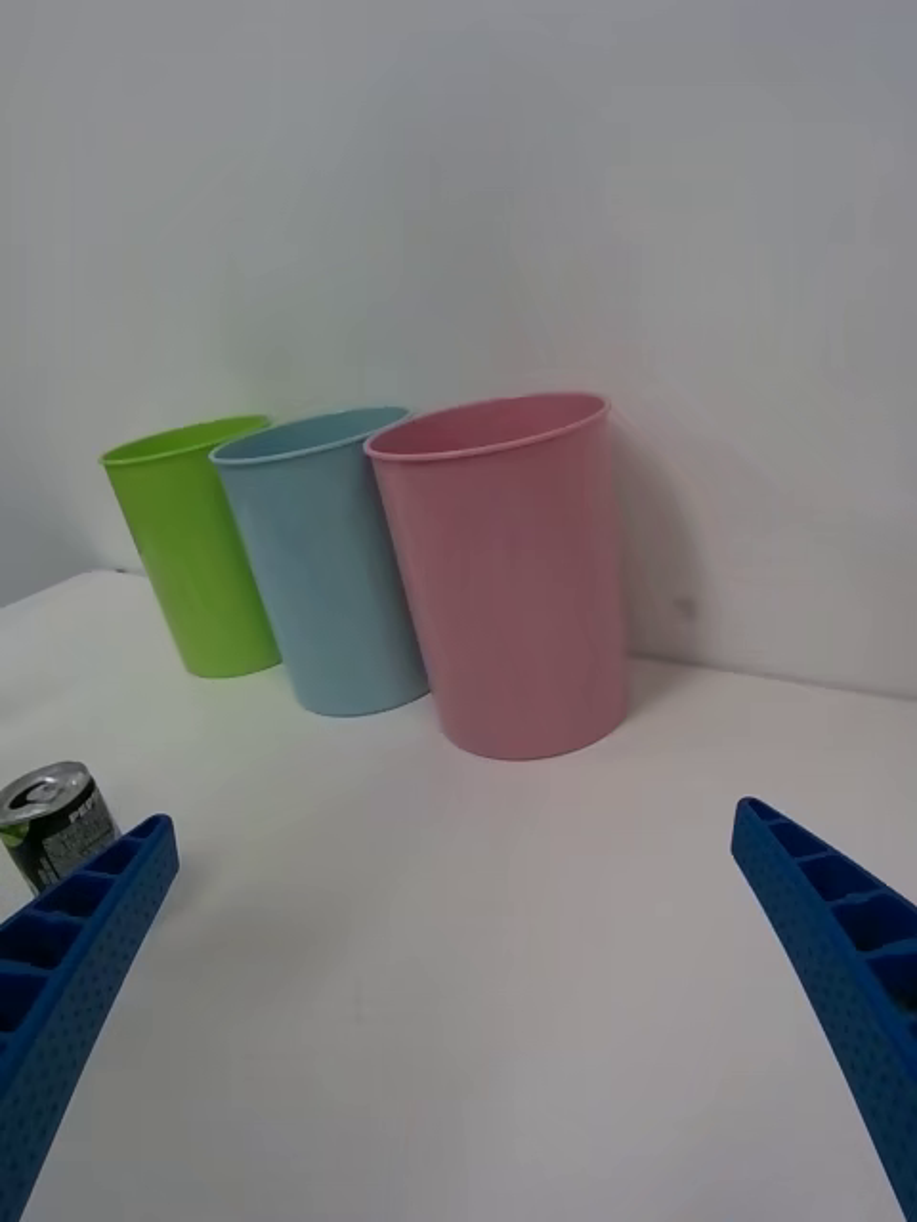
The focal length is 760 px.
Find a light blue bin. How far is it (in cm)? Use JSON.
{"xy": [314, 527], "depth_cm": 54.9}
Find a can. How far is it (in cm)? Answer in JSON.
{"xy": [56, 821], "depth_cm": 39.5}
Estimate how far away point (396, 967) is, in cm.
38.6
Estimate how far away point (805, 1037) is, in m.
0.313
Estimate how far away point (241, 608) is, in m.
0.704
